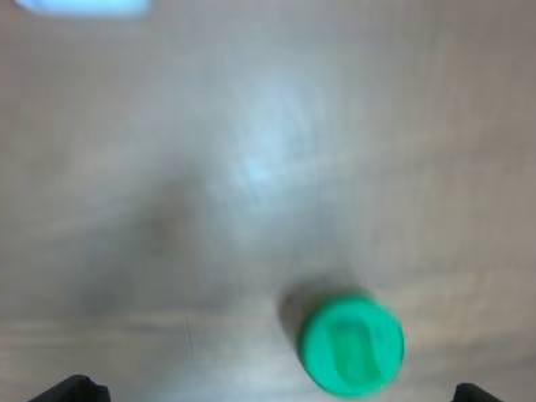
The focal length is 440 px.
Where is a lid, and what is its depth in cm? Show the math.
Location: (351, 342)
Edges: (316, 382), (387, 311)
Size in pixels = √((387 - 316)² + (382 - 311)²) = 100 px
Physical size ≈ 6.3 cm
Distance from the camera = focal length × physical size / size in pixels = 440 × 6.3 / 100 = 27.7 cm
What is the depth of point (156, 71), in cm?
32.2
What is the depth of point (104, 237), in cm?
32.9
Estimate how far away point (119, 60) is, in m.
0.318
